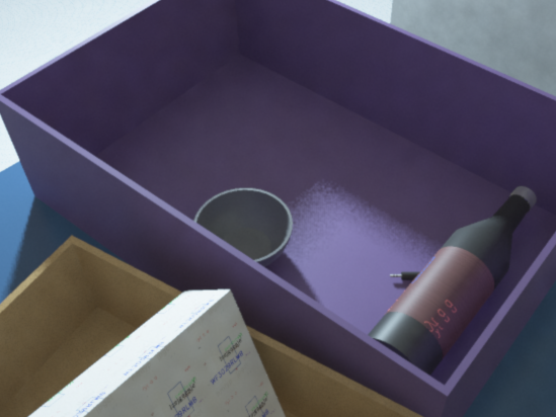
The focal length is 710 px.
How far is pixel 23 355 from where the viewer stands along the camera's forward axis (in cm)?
75.2

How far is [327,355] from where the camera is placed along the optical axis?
66.7 centimetres

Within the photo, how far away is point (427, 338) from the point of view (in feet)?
2.335

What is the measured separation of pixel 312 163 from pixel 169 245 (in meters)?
0.292

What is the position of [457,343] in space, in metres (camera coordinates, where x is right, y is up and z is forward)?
(0.200, -0.151, 0.786)

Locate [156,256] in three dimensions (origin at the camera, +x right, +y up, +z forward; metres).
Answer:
(-0.134, -0.053, 0.802)

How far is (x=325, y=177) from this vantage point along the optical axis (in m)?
0.961

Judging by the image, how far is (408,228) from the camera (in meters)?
0.898

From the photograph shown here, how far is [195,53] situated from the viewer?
1.063 meters

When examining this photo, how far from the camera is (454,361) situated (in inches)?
30.35

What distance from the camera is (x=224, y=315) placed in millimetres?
627

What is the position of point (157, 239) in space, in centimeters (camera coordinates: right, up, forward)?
(-12.8, -3.3, 76.8)

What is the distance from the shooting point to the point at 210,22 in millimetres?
1054
